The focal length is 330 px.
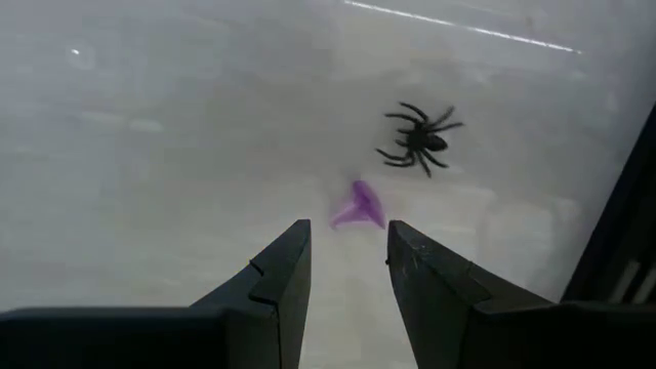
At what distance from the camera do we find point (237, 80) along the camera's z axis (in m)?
0.12

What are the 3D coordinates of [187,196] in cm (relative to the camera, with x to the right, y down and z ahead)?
(-5.4, 0.5, 12.9)

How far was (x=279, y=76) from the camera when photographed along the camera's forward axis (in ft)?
0.38

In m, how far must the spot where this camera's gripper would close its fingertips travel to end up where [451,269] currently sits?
0.04

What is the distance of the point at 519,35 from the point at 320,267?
119mm

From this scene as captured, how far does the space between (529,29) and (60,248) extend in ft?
0.65

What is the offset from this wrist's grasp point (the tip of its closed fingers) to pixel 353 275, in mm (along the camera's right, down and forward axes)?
(1, 23, 41)

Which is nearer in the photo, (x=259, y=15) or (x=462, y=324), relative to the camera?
(x=462, y=324)

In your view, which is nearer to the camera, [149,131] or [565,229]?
[149,131]

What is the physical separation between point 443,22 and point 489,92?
0.106 feet

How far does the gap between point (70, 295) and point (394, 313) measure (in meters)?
0.14

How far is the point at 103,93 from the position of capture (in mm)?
113

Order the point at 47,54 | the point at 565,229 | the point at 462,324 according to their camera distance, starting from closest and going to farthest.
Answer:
1. the point at 462,324
2. the point at 47,54
3. the point at 565,229

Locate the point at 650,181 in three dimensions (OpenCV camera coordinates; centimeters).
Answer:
(13.6, 0.0, 13.9)

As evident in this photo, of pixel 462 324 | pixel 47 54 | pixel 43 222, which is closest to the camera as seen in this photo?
pixel 462 324

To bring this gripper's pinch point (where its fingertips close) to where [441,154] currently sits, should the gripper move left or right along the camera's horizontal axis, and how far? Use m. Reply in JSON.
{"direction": "right", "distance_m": 0.035}

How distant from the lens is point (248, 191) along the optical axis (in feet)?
0.43

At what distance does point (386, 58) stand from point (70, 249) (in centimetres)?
14.3

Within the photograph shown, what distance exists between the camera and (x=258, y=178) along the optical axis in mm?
129

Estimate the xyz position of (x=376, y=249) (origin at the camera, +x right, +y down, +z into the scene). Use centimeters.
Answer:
(2.2, 2.9, 14.6)

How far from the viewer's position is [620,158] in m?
0.14

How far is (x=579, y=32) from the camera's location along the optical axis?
0.12 metres

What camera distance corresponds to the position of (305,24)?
0.11 m

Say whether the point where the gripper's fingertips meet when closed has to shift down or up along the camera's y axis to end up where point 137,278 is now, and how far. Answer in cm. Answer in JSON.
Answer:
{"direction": "down", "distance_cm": 2.2}

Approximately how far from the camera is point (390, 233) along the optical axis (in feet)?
0.34

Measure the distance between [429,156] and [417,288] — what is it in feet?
0.21

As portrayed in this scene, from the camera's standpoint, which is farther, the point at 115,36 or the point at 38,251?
the point at 38,251
